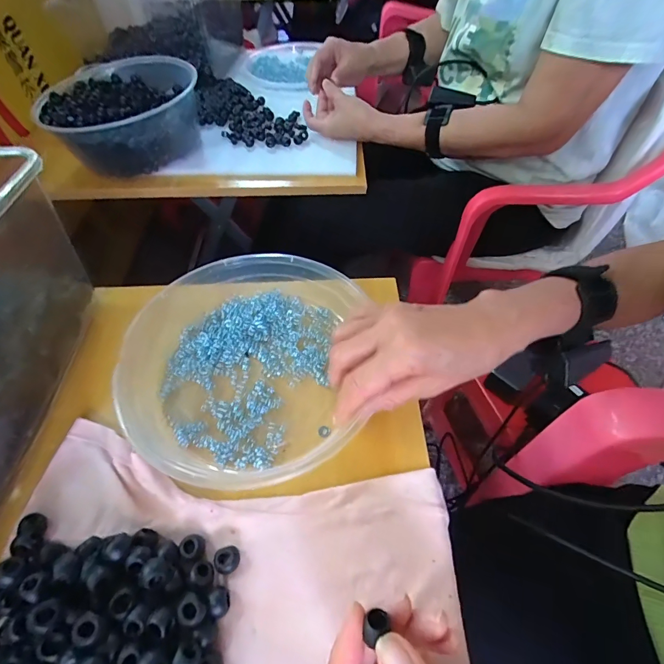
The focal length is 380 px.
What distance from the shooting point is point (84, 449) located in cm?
28.1

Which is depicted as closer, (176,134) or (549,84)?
(549,84)

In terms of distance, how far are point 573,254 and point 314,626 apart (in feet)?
2.268

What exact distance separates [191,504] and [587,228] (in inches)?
27.54

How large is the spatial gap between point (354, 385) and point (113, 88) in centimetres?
67.4

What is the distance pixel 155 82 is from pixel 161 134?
0.142 meters

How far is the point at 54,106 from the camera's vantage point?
1.752ft

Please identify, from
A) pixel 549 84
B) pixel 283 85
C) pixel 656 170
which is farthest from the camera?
pixel 283 85

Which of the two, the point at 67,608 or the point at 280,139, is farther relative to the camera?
the point at 280,139

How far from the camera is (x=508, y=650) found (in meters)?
0.345

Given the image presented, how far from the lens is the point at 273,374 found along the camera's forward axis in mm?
318

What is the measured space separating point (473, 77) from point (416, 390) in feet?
1.926

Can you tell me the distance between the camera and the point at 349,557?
0.793ft

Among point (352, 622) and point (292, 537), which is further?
point (292, 537)

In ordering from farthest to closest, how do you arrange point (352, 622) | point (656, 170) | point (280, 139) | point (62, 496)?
point (280, 139)
point (656, 170)
point (62, 496)
point (352, 622)

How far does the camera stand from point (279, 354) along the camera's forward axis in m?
0.326

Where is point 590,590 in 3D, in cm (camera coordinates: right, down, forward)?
(24.3, 24.3, 35.5)

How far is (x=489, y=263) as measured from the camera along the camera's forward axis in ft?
2.250

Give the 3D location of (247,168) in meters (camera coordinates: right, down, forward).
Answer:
(-0.133, -0.257, 0.595)

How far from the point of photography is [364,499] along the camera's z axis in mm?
260

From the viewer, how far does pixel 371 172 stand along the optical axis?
60.3cm

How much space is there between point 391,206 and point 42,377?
52.1 cm

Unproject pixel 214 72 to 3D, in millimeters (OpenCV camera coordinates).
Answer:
(-233, -513, 747)
